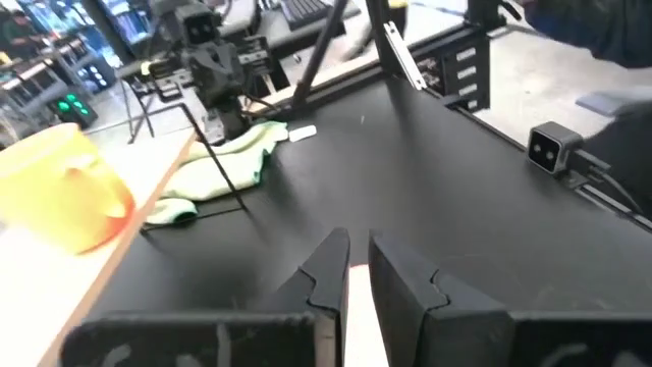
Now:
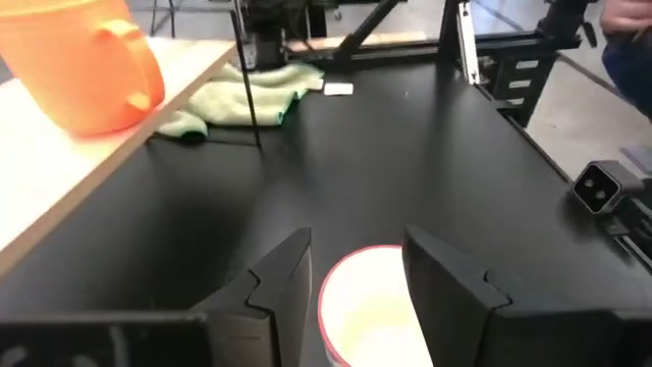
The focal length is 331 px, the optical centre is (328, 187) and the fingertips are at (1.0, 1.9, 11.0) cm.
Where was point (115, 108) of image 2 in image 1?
[100, 223]
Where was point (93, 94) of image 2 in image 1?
[78, 219]
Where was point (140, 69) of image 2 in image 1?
[106, 189]
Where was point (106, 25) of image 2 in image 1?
[72, 163]
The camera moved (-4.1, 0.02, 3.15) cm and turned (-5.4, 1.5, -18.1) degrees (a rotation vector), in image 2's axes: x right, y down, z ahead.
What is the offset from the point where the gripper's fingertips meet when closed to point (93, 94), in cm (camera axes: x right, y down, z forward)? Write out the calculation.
In image 1: (78, 219)
Lens distortion: small
Corrected for the turn = (78, 219) rotated by (5.4, -1.5, 18.1) degrees = (70, 106)
Parallax in x = 70 - 93 = -23 px
Pixels from centre = 70 - 328 = -258 px
Depth = (focal length * move right - pixels from centre * move ahead) / parallax = (331 * (-4.1) - (-258) * 3.15) / (-23) = (-1357.1 - (-812.7)) / (-23) = -544.4 / (-23) = 23.7 cm
Right of the camera ≈ -17.1 cm
Down from the camera ≈ -6.8 cm
From the fingertips = (right, down, depth) - fingertips = (-17.1, -6.8, 23.7) - (1.0, 1.9, 11.0) = (-18.1, -8.7, 12.7) cm
Is that point where the fingertips would close? no
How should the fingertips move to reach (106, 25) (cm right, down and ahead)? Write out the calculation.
In image 1: (72, 163)
Lens distortion: small
Corrected for the turn = (72, 163) rotated by (5.4, -1.5, 18.1) degrees = (78, 47)
Parallax in x = 78 - 106 = -28 px
Pixels from centre = 78 - 328 = -250 px
Depth = (focal length * move right - pixels from centre * move ahead) / parallax = (331 * (-4.1) - (-250) * 3.15) / (-28) = (-1357.1 - (-787.5)) / (-28) = -569.6 / (-28) = 20.3 cm
Right of the camera ≈ -13.8 cm
Down from the camera ≈ -10.1 cm
From the fingertips = (right, down, depth) - fingertips = (-13.8, -10.1, 20.3) - (1.0, 1.9, 11.0) = (-14.8, -12.0, 9.3) cm
Is that point where the fingertips would close? no
